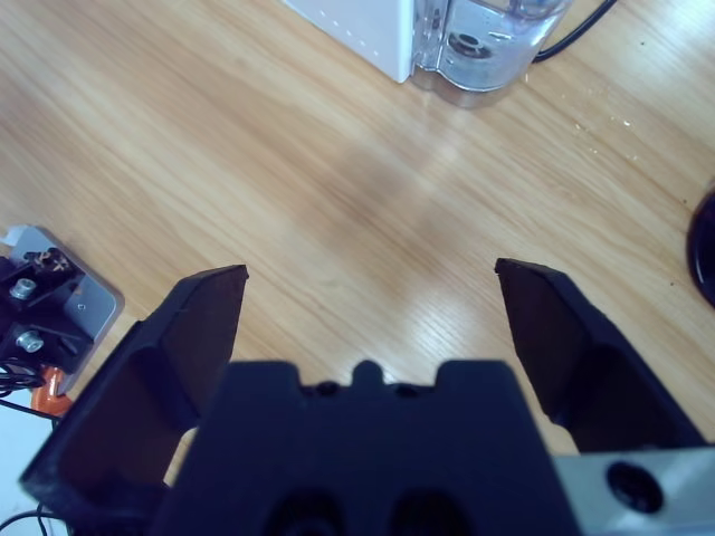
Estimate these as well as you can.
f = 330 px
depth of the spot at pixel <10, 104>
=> 28.1cm
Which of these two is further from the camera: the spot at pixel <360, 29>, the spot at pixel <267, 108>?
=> the spot at pixel <267, 108>
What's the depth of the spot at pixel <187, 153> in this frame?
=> 26.7cm
